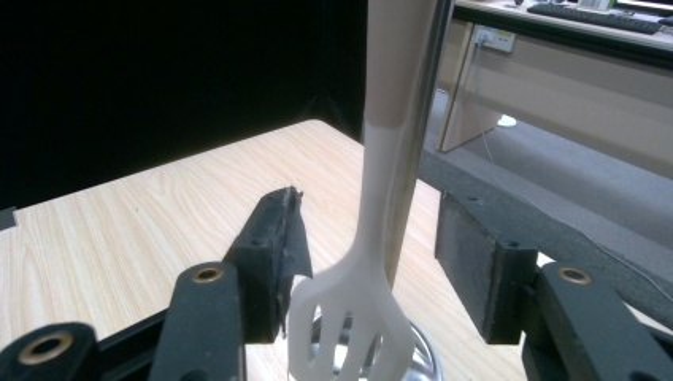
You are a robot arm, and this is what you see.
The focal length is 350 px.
Judging by depth only, is pixel (x=546, y=343) nearer to the viewer than pixel (x=637, y=186)?
[A] Yes
[B] No
Answer: A
From pixel (x=421, y=84), how far is pixel (x=515, y=172)?
[A] 4.2 m
[B] 1.0 m
[C] 2.0 m
[D] 0.5 m
Answer: C
Find the distance between pixel (x=659, y=219) and pixel (x=637, y=186).
[A] 0.3 m
[B] 0.5 m
Answer: A
Where along the depth axis is pixel (x=196, y=51), counting from the camera?
[A] 0.8 m
[B] 0.5 m
Answer: A
